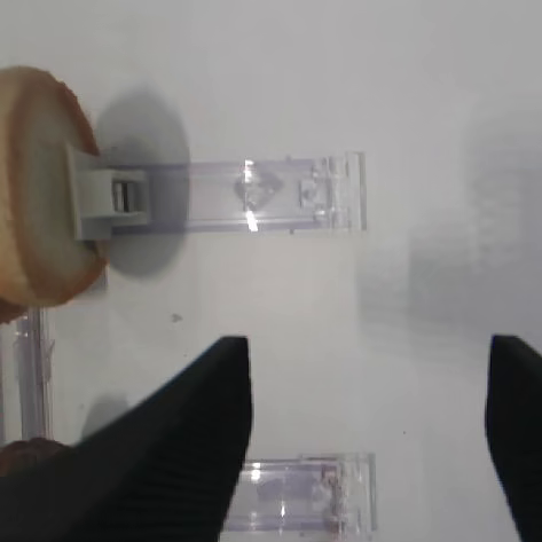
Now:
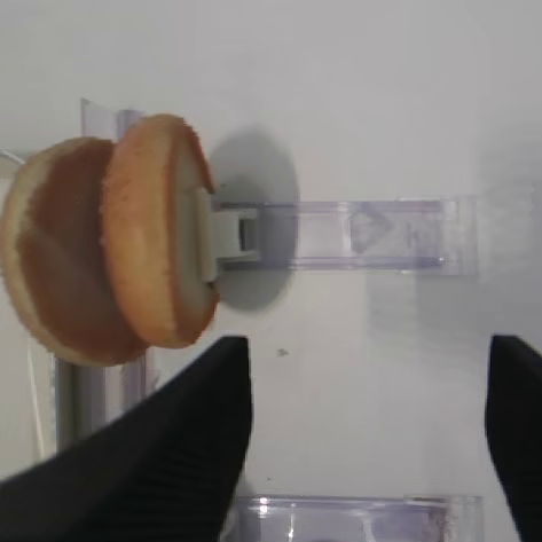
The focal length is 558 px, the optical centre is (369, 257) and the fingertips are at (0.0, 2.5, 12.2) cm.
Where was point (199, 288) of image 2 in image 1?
[74, 248]
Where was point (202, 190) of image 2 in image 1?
[67, 146]
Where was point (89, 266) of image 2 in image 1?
out of view
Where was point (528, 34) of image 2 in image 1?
out of view
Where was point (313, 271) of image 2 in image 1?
[206, 233]
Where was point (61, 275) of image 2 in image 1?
out of view
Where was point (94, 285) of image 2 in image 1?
out of view
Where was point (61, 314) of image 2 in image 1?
out of view
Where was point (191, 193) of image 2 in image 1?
[60, 149]
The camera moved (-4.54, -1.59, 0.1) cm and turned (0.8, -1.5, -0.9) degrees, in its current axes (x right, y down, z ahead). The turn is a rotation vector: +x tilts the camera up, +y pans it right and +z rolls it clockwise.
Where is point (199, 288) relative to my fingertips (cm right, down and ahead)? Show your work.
Match in image 1: (74, 248)
Lens distortion: small
Without the rotation = (74, 248) rotated by (-0.8, 1.5, 0.9) degrees = (93, 251)
Disparity in x = 93 - 199 = -106 px
Pixels from centre = 93 - 369 = -276 px
Depth = (focal length * move right - pixels from centre * move ahead) / disparity = (558 * (-4.54) - (-276) * 0.1) / (-106) = (-2533.32 - (-27.6)) / (-106) = -2505.72 / (-106) = 23.6 cm
Right of the camera = (x - centre x) * depth / focal length = (199 - 369) * 23.6 / 558 = -7.2 cm
Down from the camera = (y - centre y) * depth / focal length = (288 - 257) * 23.6 / 558 = 1.3 cm
Offset = (right, down, depth) - fingertips = (-7.2, 1.3, 23.6) - (0.0, 2.5, 12.2) = (-7.2, -1.2, 11.4) cm
Would closing now pinch that exact spot? no
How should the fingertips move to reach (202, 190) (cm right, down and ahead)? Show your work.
Match in image 1: (67, 146)
Lens distortion: small
Without the rotation = (67, 146) rotated by (-0.8, 1.5, 0.9) degrees = (88, 151)
Disparity in x = 88 - 202 = -114 px
Pixels from centre = 88 - 369 = -281 px
Depth = (focal length * move right - pixels from centre * move ahead) / disparity = (558 * (-4.54) - (-281) * 0.1) / (-114) = (-2533.32 - (-28.1)) / (-114) = -2505.22 / (-114) = 22.0 cm
Right of the camera = (x - centre x) * depth / focal length = (202 - 369) * 22.0 / 558 = -6.6 cm
Down from the camera = (y - centre y) * depth / focal length = (190 - 257) * 22.0 / 558 = -2.6 cm
Offset = (right, down, depth) - fingertips = (-6.6, -2.6, 22.0) - (0.0, 2.5, 12.2) = (-6.6, -5.1, 9.8) cm
Would closing now pinch that exact spot? no
